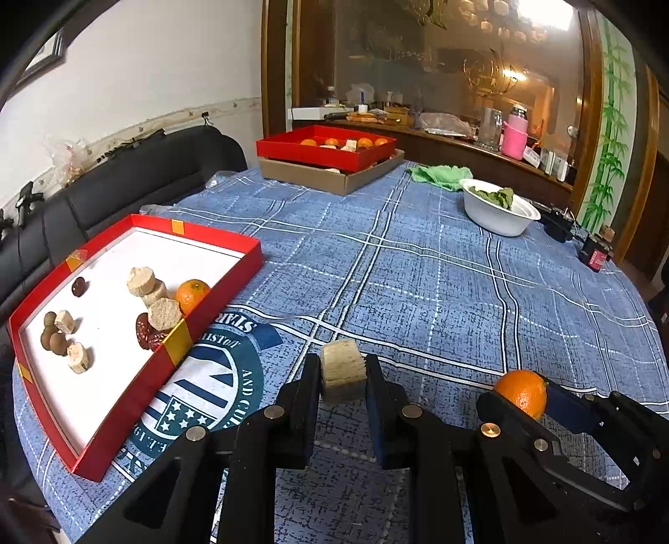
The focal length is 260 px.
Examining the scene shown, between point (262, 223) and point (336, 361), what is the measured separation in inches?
10.73

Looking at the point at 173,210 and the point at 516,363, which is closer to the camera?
the point at 516,363

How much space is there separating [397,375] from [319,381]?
84mm

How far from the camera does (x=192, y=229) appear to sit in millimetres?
270

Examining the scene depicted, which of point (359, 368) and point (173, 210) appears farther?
point (173, 210)

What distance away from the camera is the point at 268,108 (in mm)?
1089

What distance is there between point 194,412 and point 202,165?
48.56 inches

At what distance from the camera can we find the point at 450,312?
8.28 inches

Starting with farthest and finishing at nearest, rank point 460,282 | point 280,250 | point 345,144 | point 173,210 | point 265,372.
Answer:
point 345,144, point 173,210, point 280,250, point 460,282, point 265,372

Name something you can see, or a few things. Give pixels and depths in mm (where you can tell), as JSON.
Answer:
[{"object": "brown cardboard box", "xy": [330, 173], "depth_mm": 392}, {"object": "green cloth", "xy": [439, 173], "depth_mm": 485}, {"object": "pale beige cane chunk", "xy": [343, 370], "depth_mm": 103}, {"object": "black sofa", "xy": [125, 179]}]

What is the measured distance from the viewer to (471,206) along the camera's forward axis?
34.2 centimetres

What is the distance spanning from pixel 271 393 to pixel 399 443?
10.8 centimetres

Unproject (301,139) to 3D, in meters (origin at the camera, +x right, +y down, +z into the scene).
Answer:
(-0.089, -0.401, 0.562)

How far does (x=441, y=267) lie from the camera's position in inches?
10.25

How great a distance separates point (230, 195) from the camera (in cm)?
40.3

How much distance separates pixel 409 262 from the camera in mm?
269

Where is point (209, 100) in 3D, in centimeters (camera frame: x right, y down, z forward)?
(-71.4, -110.7, 99.7)

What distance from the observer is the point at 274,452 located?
6.5cm
